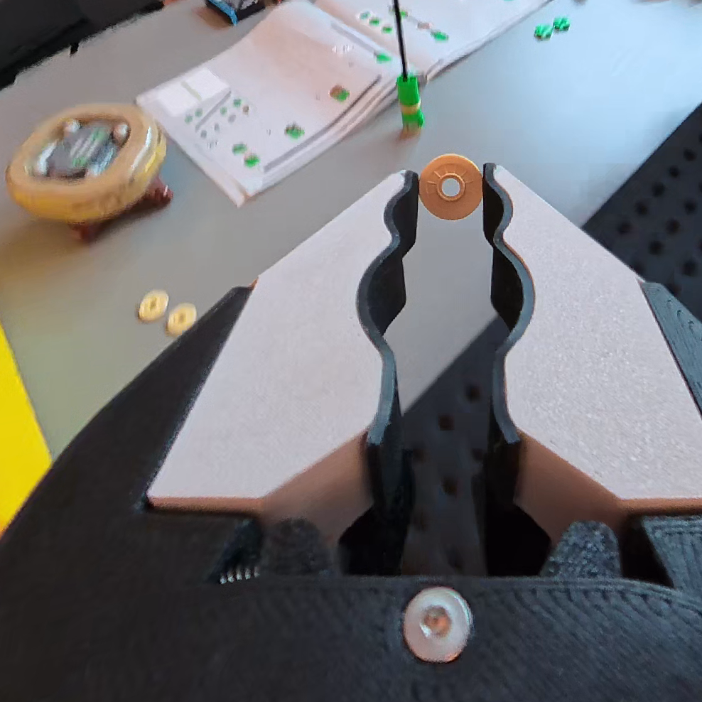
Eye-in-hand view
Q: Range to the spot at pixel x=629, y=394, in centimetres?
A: 7.3
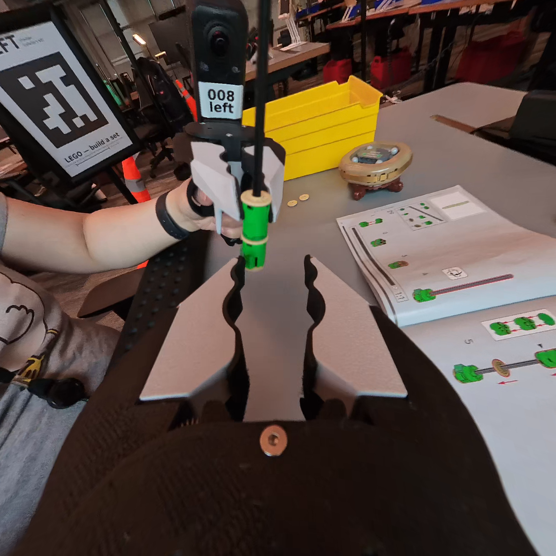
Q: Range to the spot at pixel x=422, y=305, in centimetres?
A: 21.4
